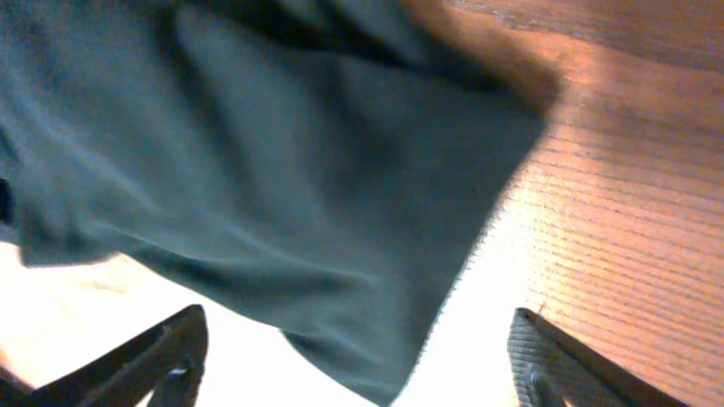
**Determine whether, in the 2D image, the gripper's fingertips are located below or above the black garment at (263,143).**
Below

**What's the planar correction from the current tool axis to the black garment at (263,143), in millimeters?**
Left: 41 mm, up: 30 mm

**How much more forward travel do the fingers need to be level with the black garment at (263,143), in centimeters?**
About 7.9 cm

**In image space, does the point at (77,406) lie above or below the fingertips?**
Below

